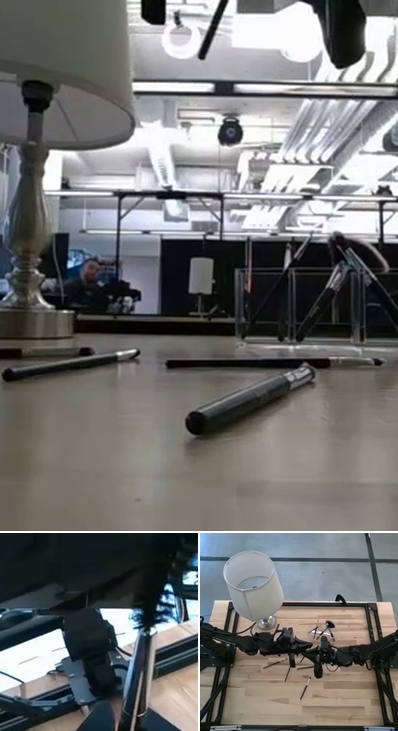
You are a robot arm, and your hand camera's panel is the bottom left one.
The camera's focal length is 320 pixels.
Input: Determine whether the spot at column 176, row 629 is located at a distance greater than 40 cm from the camera.
Output: yes
Input: Relative to the slim dark-handled brush at pixel column 136, row 678, how far back does the spot at column 35, row 637 sit?
Output: approximately 86.9 cm
Input: How far off is the spot at column 36, row 674 from whoever took this picture?
Output: approximately 74.7 cm
Input: So how far is the slim dark-handled brush at pixel column 136, row 678 from the spot at column 111, row 690?
Output: approximately 50.2 cm
